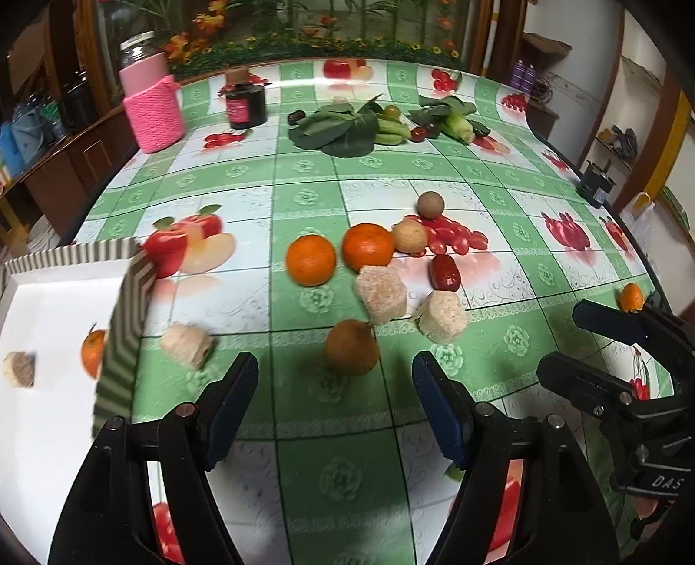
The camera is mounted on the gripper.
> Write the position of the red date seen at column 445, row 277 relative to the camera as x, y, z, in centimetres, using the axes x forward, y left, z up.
(15.4, -6.7, 0.4)
